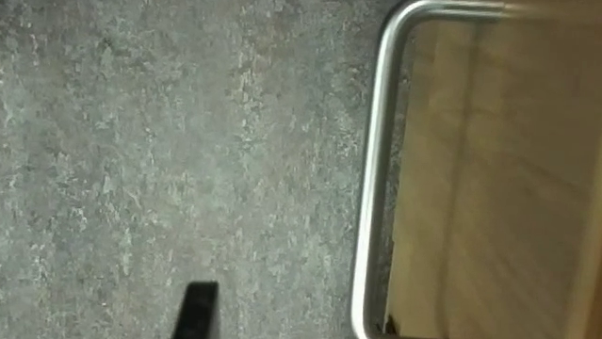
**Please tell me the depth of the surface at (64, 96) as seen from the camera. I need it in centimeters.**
101.4 centimeters

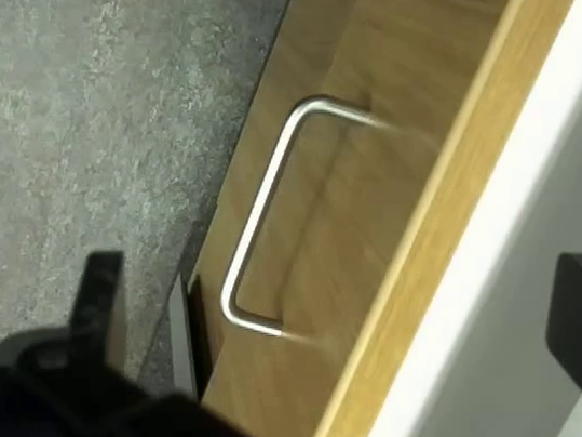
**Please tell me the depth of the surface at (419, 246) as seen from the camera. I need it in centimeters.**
26.3 centimeters

